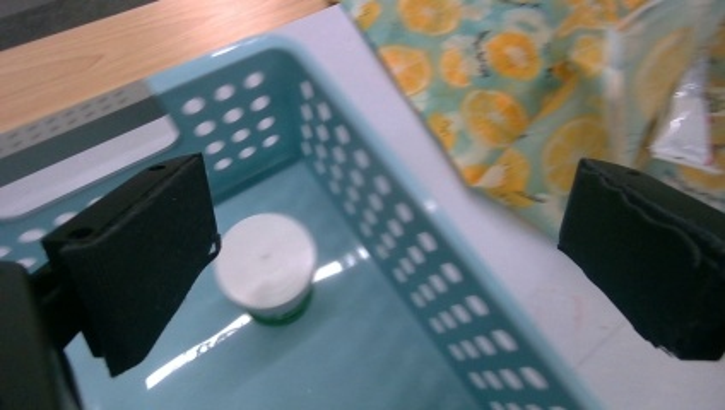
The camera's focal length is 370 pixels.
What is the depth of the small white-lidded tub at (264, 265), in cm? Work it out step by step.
Physical size ≈ 4.0 cm
Edges: (245, 307), (290, 217)
Apparent size = sqrt((290 - 245)^2 + (307 - 217)^2) = 101 px
Depth = focal length * physical size / apparent size = 370 * 4.0 / 101 = 14.7 cm
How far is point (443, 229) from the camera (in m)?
0.134
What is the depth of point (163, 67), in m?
0.285
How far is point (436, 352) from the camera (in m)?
0.191
